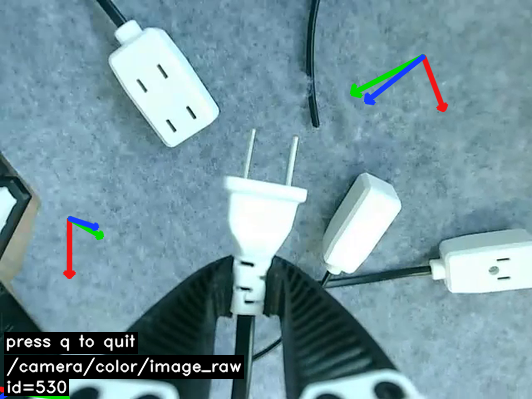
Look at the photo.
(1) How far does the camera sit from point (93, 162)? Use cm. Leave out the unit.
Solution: 20.6
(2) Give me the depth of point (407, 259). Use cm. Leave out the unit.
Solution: 23.0
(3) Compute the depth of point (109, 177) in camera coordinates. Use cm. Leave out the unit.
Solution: 20.9
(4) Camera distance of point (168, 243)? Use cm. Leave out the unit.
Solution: 22.3
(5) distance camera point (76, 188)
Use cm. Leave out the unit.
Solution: 21.0
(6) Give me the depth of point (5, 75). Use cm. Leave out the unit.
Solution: 19.1
